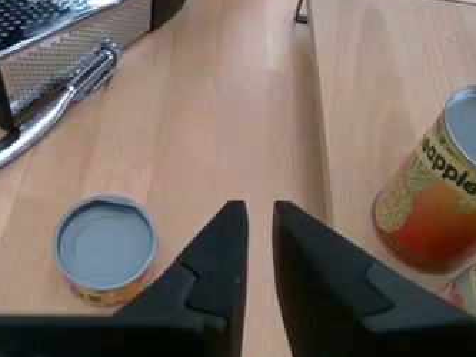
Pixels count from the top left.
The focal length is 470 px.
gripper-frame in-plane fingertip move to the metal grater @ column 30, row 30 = 6 in to the left; 1 in up.
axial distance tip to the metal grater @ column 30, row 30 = 10 in.
